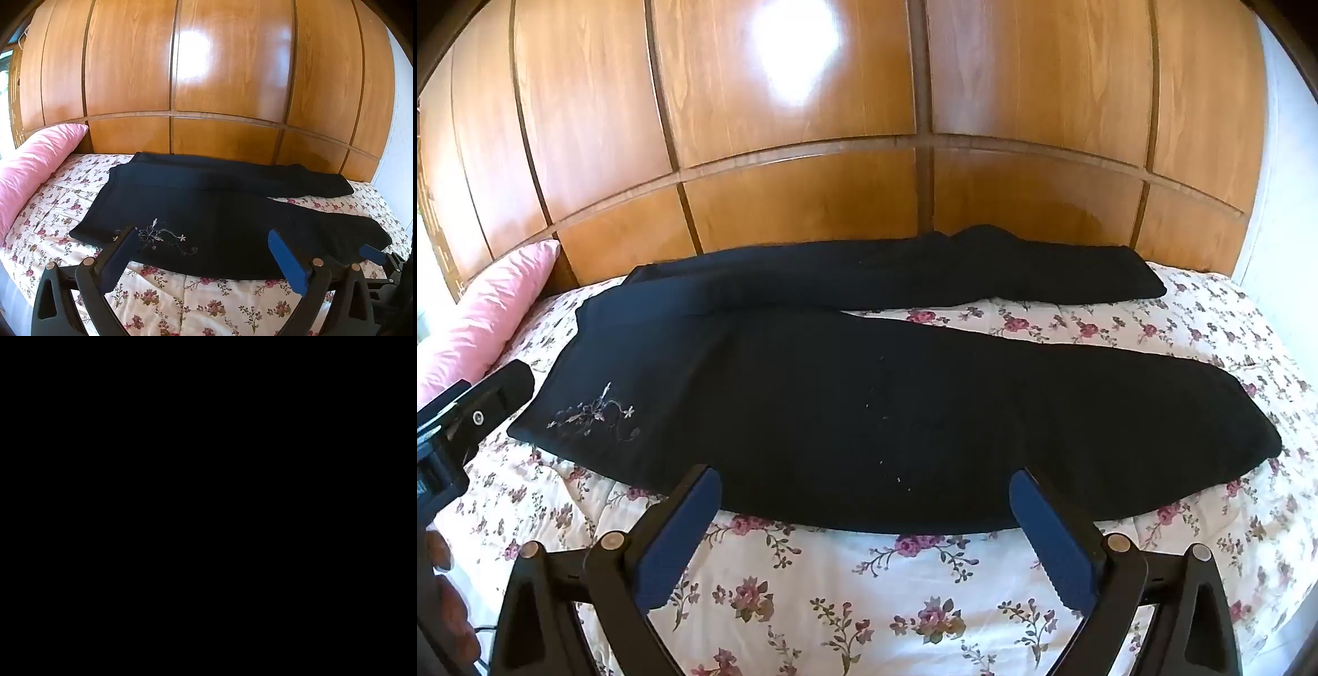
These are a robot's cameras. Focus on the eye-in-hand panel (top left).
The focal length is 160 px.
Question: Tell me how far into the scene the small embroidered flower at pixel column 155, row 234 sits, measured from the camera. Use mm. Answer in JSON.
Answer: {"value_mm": 265}

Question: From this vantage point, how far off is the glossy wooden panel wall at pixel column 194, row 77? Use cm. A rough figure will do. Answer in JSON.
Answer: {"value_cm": 43}

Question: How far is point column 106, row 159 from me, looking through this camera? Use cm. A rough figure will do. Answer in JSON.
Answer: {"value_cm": 51}

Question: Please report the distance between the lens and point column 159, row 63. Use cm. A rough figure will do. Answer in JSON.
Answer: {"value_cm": 40}

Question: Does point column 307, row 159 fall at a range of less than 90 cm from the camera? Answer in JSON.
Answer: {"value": true}

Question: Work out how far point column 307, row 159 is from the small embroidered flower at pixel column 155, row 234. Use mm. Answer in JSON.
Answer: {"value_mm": 594}

